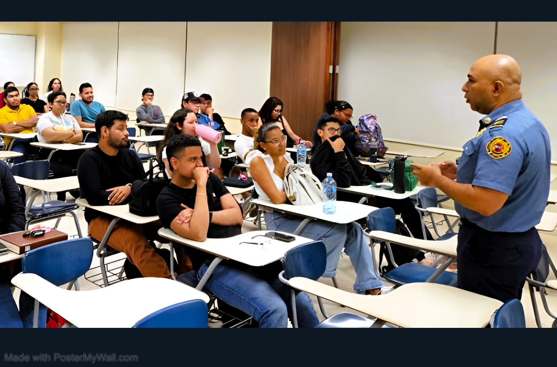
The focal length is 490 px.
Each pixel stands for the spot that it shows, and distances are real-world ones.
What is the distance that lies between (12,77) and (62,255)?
497 inches

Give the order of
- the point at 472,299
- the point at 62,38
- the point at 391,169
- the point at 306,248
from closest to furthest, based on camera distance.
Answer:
the point at 472,299
the point at 306,248
the point at 391,169
the point at 62,38

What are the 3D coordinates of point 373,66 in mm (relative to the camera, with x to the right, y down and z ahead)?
(1483, -1828, 7633)

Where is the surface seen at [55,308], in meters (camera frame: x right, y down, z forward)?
(-0.82, 0.46, 1.79)

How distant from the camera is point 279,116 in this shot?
657cm

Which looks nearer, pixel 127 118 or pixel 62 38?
pixel 127 118

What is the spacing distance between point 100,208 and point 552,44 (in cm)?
556

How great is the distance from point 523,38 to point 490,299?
5.19 m

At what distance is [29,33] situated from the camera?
13195 millimetres

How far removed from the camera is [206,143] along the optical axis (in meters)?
4.66

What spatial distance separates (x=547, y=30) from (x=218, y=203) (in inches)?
200

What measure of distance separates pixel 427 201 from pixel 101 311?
2875 mm

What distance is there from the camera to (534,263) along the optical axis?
6.81 ft

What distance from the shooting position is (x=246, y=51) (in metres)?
9.65

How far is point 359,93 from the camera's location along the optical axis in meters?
7.81

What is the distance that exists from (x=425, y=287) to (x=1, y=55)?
13.5 m

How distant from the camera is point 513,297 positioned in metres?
2.07

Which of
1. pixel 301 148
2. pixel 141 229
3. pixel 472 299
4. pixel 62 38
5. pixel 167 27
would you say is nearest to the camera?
pixel 472 299

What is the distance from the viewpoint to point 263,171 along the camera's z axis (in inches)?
140

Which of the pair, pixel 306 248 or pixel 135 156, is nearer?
pixel 306 248

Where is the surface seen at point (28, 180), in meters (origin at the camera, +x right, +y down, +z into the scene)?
(-2.01, -0.03, 3.93)

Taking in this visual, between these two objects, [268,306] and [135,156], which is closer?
[268,306]

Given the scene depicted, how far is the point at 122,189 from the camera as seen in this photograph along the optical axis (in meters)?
3.32
